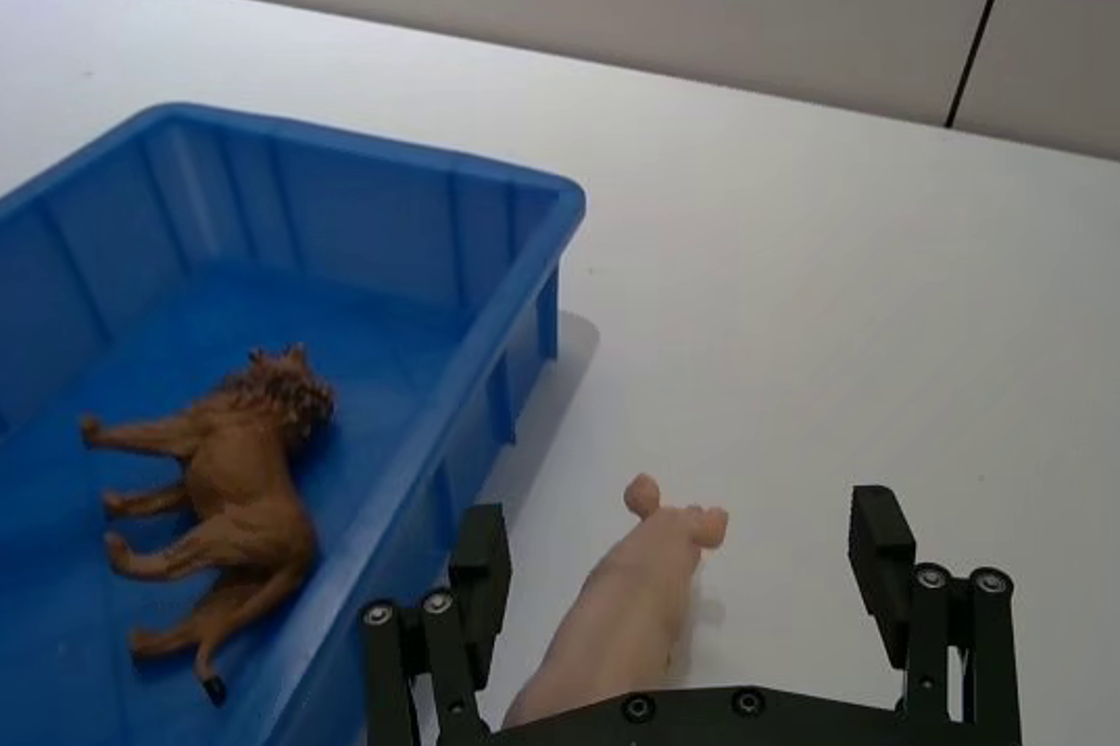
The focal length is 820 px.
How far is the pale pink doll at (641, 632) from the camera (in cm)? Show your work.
True size ≈ 2.9 cm
Edges: (577, 598), (678, 652)
Size in pixels = √((678 − 577)² + (652 − 598)²) = 115 px
Depth = focal length × true size / size in pixels = 820 × 2.9 / 115 = 20.7 cm
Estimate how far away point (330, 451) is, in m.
0.288
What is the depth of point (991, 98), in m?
0.514
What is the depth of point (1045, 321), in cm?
38.2
